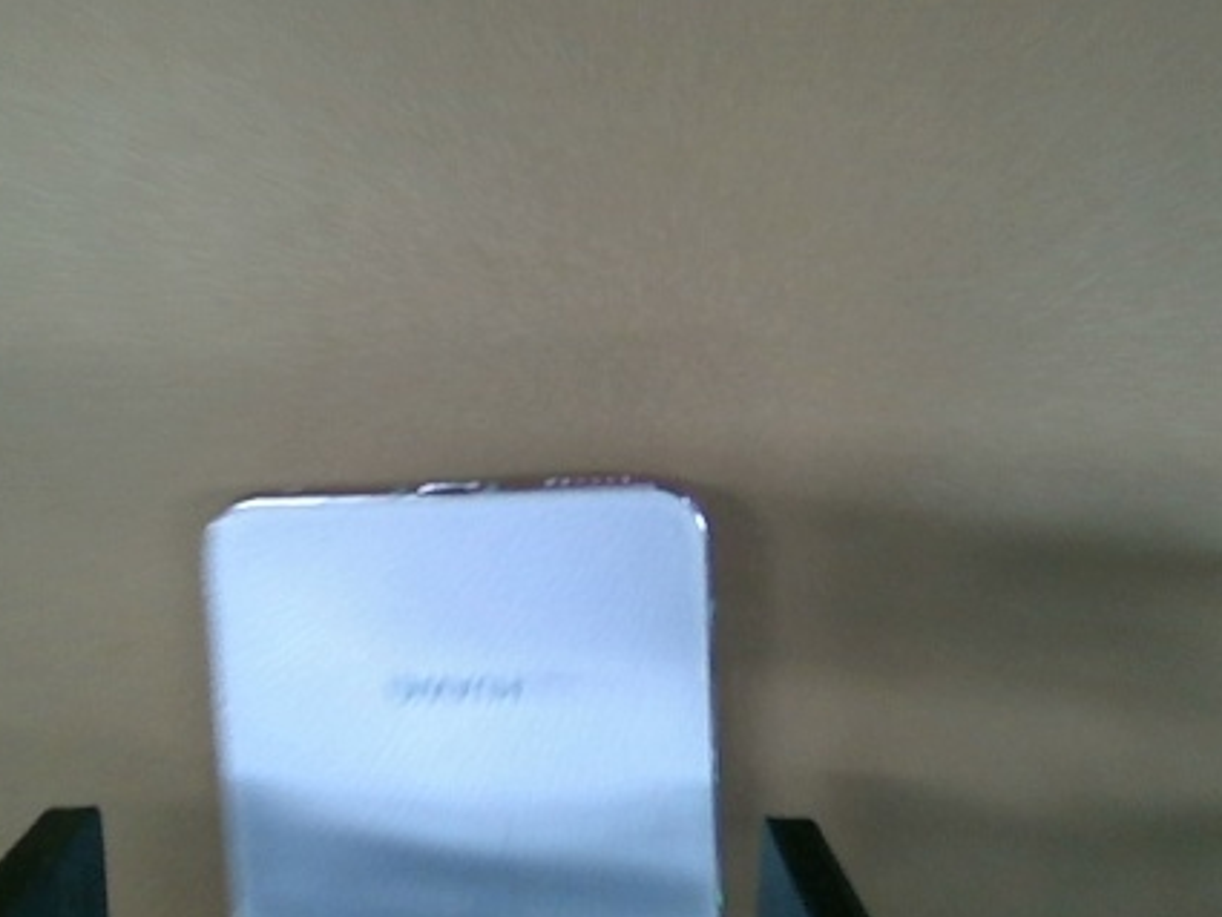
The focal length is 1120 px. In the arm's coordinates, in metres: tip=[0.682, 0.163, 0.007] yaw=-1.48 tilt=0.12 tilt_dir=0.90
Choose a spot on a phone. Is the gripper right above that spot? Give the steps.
Phone: at (461, 766)
Going straight down, the gripper lands at: (447, 831)
Error right in the image: about 0.003 m
Error up in the image: about 0.010 m
Image right, in the arm's axes = (cos(yaw), sin(yaw)) = (cos(-1.48), sin(-1.48)) = (0.091, -0.996)
Image up, in the arm's axes = (-sin(yaw), cos(yaw)) = (0.996, 0.091)
Move = error right * image right + error up * image up = 0.003 * (0.091, -0.996) + 0.010 * (0.996, 0.091) = (0.010, -0.002) m
Goal = tip + move = (0.682, 0.163) + (0.010, -0.002) = (0.692, 0.161) m
Length of the move = sqrt(0.010^2 + (-0.002)^2) = 0.010 m
Lined up (within 0.02 m)? 0.010 < 0.02, so yes
